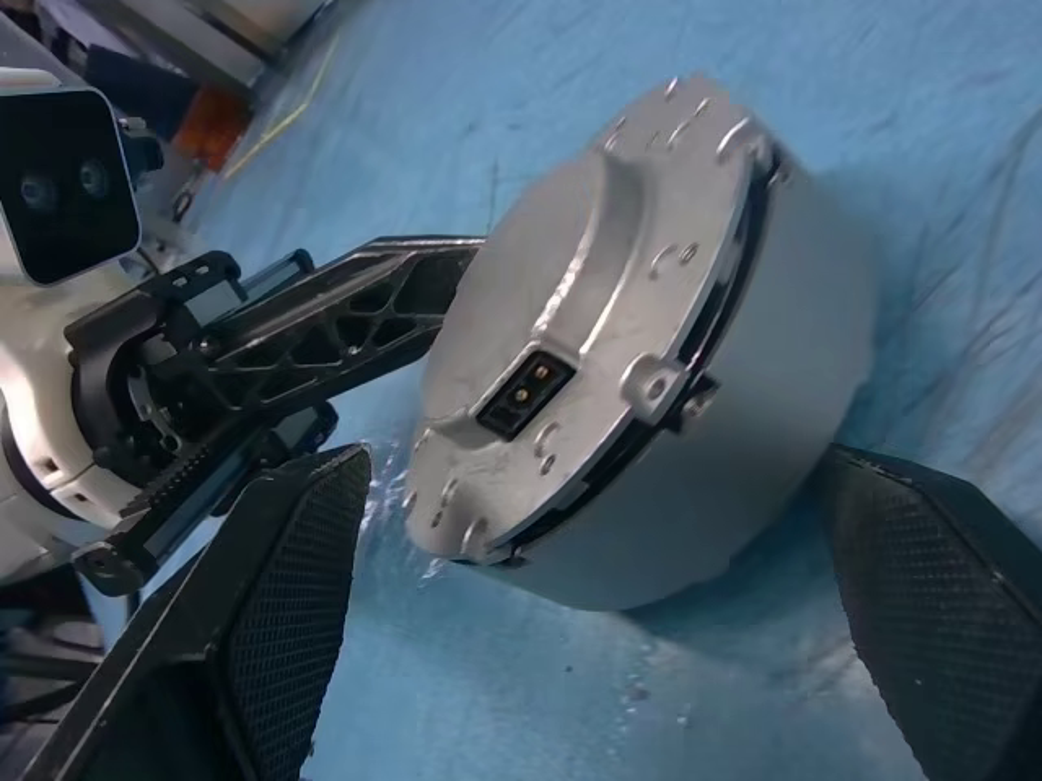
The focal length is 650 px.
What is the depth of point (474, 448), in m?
0.10
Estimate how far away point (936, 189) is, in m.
0.12
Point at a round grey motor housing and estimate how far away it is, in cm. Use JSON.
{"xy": [648, 365], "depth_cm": 8.0}
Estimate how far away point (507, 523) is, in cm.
9.0
